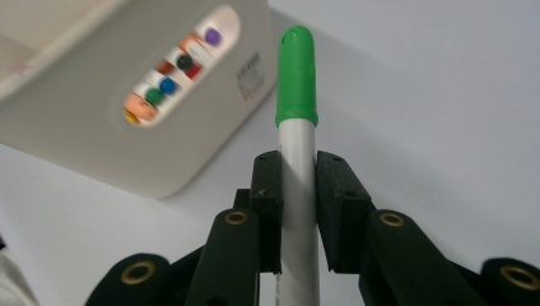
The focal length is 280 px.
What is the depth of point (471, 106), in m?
0.216
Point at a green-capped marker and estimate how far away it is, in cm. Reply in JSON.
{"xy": [297, 106], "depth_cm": 11.2}
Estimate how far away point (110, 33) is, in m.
0.108
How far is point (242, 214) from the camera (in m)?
0.073
